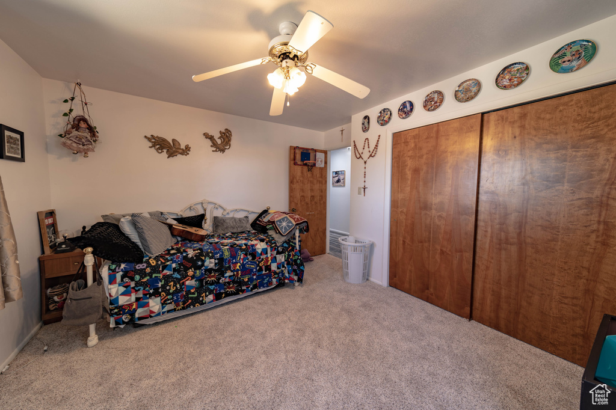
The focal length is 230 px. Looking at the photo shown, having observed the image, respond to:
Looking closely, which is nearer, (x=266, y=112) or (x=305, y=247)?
(x=266, y=112)

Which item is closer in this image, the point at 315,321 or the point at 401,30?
the point at 401,30

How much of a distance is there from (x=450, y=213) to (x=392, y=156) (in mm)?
982

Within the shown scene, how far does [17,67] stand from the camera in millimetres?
1958

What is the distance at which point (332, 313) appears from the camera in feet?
7.82

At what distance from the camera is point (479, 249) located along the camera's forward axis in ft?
7.32

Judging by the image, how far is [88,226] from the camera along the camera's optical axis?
267cm

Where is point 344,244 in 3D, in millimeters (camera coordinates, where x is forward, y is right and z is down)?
(3154, 510, 551)

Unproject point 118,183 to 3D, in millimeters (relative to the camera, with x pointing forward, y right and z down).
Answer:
(2816, -2327, -263)

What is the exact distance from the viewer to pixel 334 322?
7.31ft

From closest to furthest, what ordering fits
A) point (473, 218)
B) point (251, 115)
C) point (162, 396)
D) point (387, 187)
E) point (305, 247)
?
point (162, 396) → point (473, 218) → point (387, 187) → point (251, 115) → point (305, 247)

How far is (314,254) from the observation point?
14.3 feet

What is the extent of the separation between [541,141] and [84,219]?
4.60 meters

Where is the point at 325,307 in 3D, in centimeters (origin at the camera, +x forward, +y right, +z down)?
(250, 19, 112)

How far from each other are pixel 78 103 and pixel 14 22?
3.84 feet

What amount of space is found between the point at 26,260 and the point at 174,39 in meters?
2.23

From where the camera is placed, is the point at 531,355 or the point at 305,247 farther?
the point at 305,247

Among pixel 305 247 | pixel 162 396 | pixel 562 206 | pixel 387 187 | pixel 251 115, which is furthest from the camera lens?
pixel 305 247

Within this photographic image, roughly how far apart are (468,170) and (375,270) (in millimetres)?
1685

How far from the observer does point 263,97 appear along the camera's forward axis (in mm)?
2805

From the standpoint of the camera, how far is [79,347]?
185cm

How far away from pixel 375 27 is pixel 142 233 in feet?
8.60

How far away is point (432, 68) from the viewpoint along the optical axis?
216 cm
